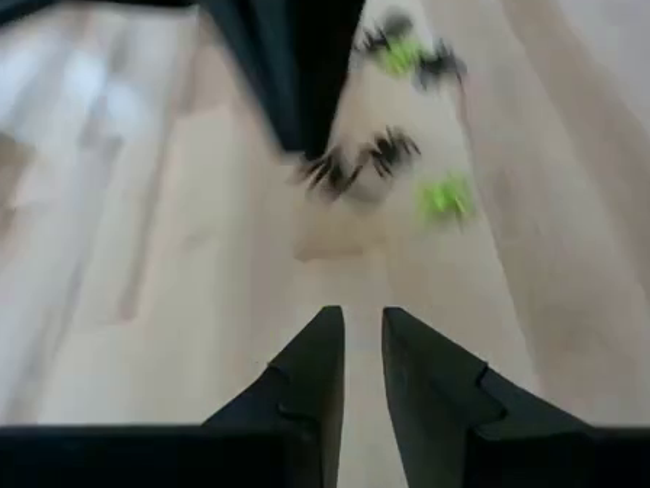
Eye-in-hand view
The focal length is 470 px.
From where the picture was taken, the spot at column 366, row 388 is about 17.9 centimetres away.
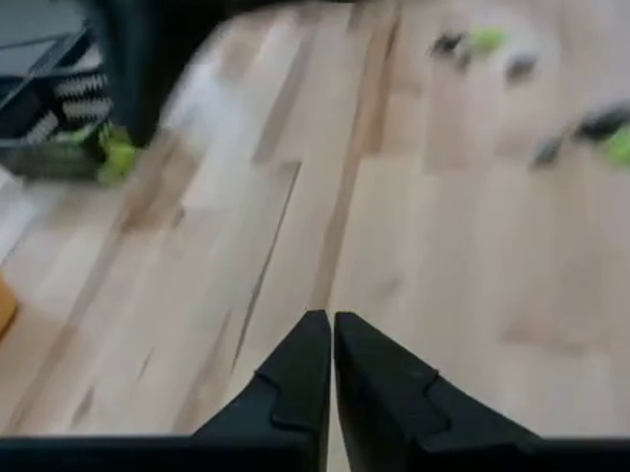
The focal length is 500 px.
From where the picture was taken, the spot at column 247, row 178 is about 36.8 centimetres away.
